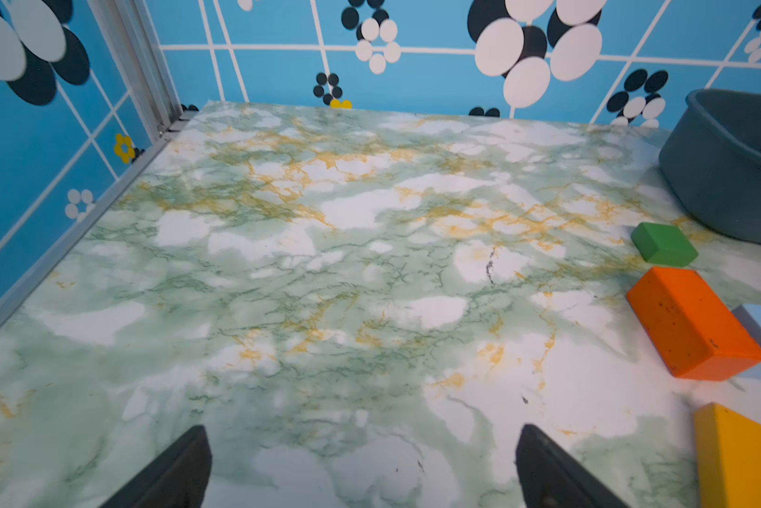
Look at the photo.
Cam view up-or-down from the gripper axis for the bin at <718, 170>: up
the orange block at <689, 321> left-right relation to gripper: right
lateral move to align with the green block at <662, 242>: 0.24 m to the right
sideways alignment to the bin: 0.30 m to the right
the bin approach-axis distance ahead of gripper: 0.20 m
